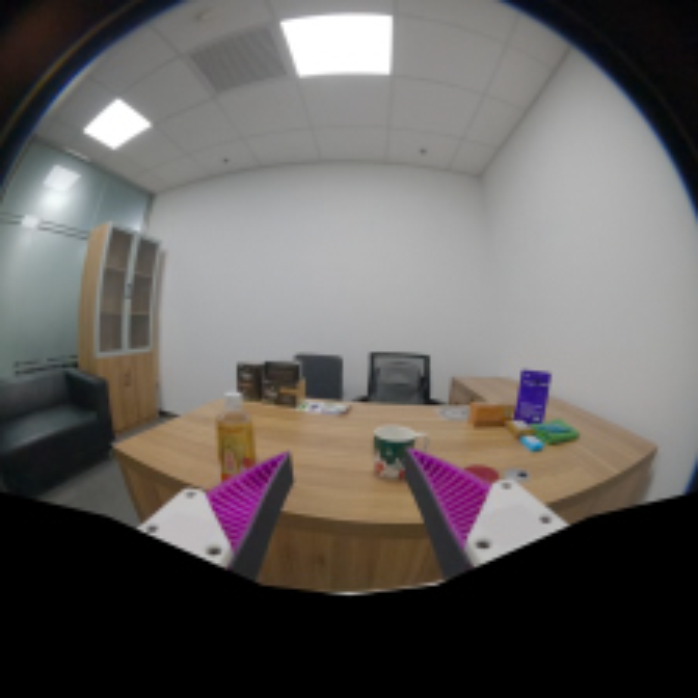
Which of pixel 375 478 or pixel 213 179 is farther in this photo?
pixel 213 179

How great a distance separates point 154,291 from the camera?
2.029m

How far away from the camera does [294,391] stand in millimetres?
966

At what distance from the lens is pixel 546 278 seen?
1.247 meters

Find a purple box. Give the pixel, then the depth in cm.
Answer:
(534,397), 77.3 cm

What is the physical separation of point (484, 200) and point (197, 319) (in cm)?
282.6

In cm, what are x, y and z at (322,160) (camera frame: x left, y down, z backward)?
(25.2, -167.3, -200.7)

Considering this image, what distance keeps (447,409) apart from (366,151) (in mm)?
2088

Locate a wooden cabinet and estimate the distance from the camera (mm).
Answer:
(126, 313), 1687 mm

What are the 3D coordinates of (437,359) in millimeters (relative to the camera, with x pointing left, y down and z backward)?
(-702, 100, -2122)

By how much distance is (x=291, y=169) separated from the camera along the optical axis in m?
2.054

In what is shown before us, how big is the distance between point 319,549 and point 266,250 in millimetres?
2184

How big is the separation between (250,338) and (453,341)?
1.664m

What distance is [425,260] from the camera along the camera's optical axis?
2076mm

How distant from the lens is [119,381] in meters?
1.662

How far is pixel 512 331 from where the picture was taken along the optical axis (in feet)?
5.677

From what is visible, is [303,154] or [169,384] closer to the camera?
[303,154]

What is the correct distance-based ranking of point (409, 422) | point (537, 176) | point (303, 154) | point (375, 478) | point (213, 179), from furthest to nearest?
point (213, 179), point (303, 154), point (537, 176), point (409, 422), point (375, 478)

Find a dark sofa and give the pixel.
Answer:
(48, 431)

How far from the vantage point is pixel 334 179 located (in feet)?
6.735

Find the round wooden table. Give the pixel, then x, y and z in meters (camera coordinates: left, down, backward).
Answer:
[313,493], at (0.068, 0.264, -0.438)
